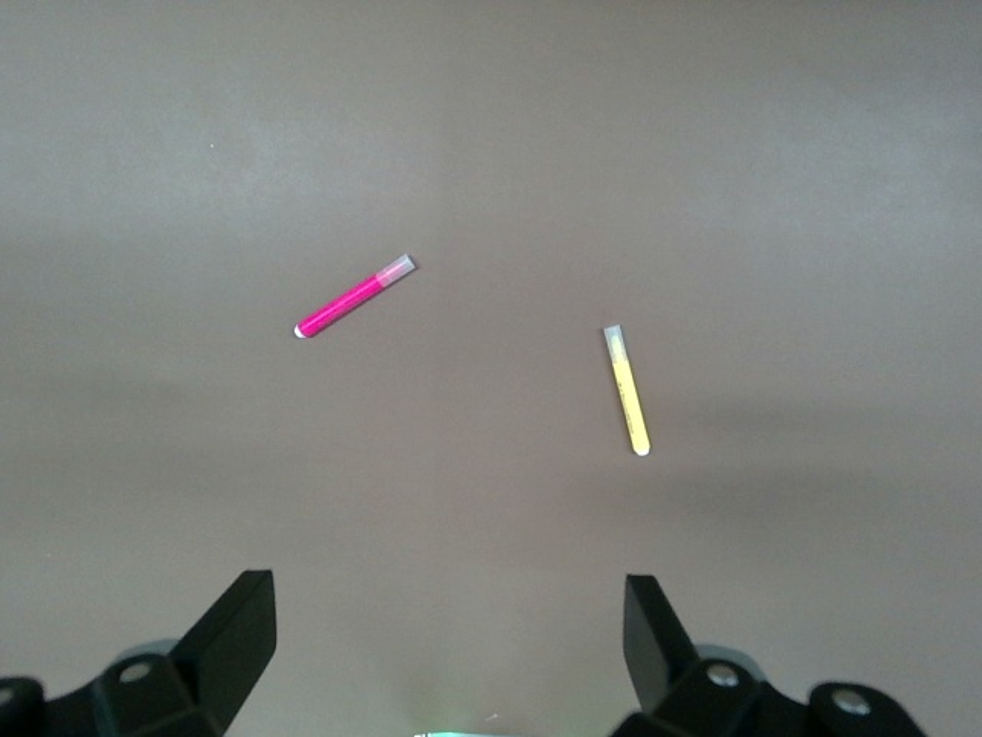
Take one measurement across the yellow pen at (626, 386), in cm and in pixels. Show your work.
Real size ≈ 13.6 cm
Endpoints: (611, 325), (643, 455)
Size in pixels = sqrt((643 - 611)^2 + (455 - 325)^2) = 134 px
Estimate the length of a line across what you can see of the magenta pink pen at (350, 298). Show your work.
Real size ≈ 13.7 cm
Endpoints: (296, 335), (411, 259)
Size in pixels = sqrt((411 - 296)^2 + (335 - 259)^2) = 138 px
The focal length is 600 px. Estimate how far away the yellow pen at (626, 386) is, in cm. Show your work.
Depth = focal length * real size / size in pixels = 600 * 13.6 / 134 = 60.9 cm
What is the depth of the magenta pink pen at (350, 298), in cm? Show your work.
Depth = focal length * real size / size in pixels = 600 * 13.7 / 138 = 59.6 cm
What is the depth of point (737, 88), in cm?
53.9
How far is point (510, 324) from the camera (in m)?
0.58
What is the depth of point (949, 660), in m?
0.64
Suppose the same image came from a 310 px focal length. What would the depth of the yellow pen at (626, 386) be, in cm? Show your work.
Depth = focal length * real size / size in pixels = 310 * 13.6 / 134 = 31.5 cm
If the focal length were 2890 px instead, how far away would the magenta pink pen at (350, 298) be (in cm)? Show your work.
Depth = focal length * real size / size in pixels = 2890 * 13.7 / 138 = 286.9 cm
